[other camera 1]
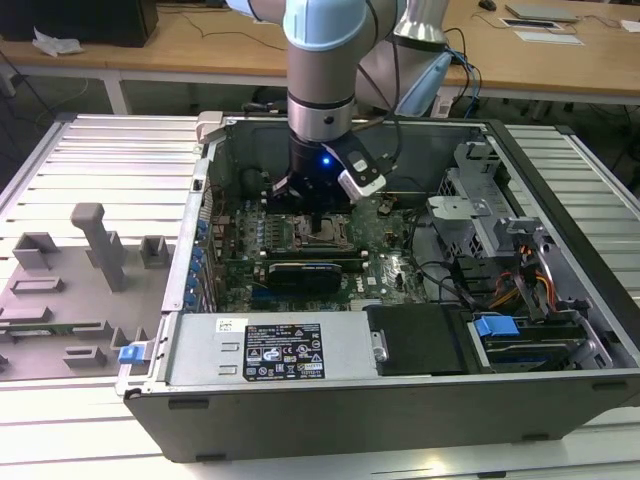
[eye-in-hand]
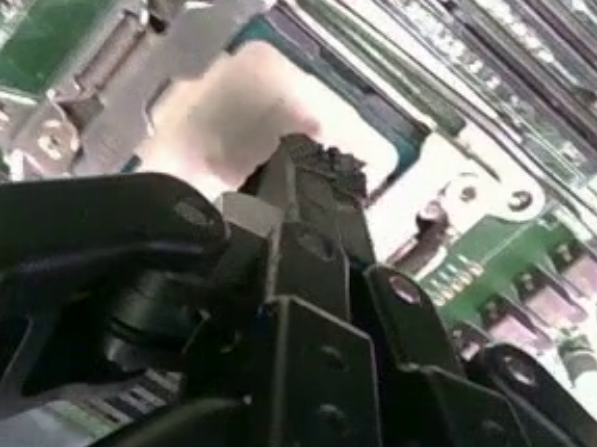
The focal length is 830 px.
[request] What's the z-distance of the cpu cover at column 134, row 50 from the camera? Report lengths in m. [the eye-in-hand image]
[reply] ~0.153 meters.
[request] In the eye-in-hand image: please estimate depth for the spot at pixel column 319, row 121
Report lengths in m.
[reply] ~0.159 meters.
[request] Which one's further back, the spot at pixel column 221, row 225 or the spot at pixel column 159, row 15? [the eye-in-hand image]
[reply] The spot at pixel column 159, row 15.
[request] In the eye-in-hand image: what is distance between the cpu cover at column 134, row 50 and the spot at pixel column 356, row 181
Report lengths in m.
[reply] ~0.048 meters.
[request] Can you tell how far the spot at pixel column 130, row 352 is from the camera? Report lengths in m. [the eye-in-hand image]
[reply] ~0.106 meters.
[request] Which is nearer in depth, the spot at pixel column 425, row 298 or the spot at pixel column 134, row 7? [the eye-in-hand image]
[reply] The spot at pixel column 425, row 298.
